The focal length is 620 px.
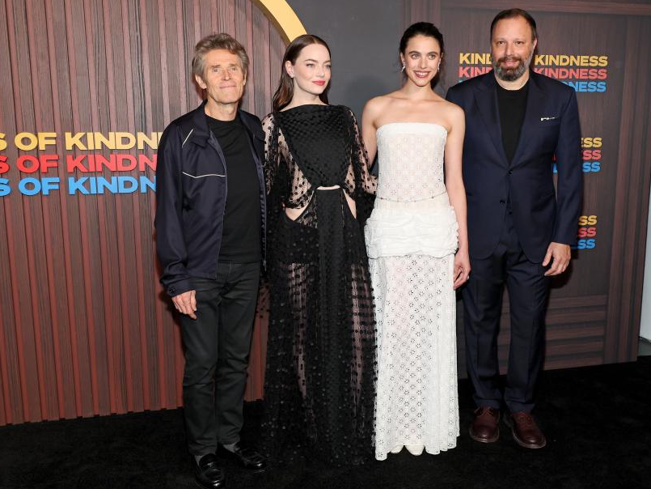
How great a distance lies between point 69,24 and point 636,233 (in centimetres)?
375

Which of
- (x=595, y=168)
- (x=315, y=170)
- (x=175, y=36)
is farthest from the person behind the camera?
(x=595, y=168)

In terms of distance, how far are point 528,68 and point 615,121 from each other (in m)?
1.32

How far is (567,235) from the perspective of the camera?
10.3ft

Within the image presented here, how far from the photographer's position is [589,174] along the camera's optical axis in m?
4.13

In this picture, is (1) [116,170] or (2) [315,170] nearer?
(2) [315,170]

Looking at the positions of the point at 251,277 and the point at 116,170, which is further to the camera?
the point at 116,170

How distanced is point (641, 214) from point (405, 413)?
7.71 ft

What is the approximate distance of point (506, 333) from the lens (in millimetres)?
4126

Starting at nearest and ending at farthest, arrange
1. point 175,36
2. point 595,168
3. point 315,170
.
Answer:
point 315,170 → point 175,36 → point 595,168

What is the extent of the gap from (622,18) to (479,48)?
1.01 metres

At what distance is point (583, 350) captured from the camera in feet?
14.0

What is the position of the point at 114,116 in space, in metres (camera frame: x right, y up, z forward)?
(-1.14, 0.69, 3.37)

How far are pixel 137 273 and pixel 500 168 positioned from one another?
2059mm

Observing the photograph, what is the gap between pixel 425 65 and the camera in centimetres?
283

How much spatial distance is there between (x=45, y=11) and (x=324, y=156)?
1.69 metres

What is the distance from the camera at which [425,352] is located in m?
3.00

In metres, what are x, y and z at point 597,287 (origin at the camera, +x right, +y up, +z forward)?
(1.86, -0.29, 4.25)

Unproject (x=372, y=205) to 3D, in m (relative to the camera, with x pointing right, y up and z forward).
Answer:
(0.23, 0.19, 3.02)

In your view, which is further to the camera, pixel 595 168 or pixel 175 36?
pixel 595 168

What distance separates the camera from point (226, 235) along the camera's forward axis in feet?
9.12

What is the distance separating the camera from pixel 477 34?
379 centimetres

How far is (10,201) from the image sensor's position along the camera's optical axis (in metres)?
3.34
